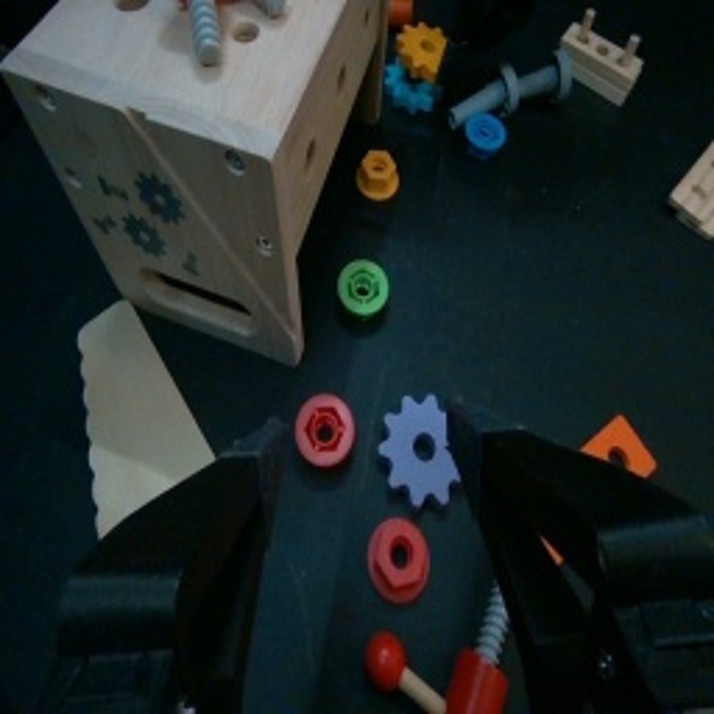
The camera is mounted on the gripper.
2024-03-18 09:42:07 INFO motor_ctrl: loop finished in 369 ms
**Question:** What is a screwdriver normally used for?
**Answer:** It is used to turn screws so they tighten or loosen.

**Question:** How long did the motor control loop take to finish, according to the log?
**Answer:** 369 ms

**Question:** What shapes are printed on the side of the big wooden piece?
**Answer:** Dark gears and small bolts

**Question:** How far off is the spot at pixel (143, 232) from the blue gear at (419, 450) in centimetres?
**Answer:** 16.4 centimetres

**Question:** depth of the red nut at (324, 428)
(in centimetres)
**Answer:** 24.0 centimetres

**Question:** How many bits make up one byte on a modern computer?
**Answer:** Eight bits

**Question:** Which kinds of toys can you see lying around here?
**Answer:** Nuts, gears, bolts, wooden pieces, a toy saw

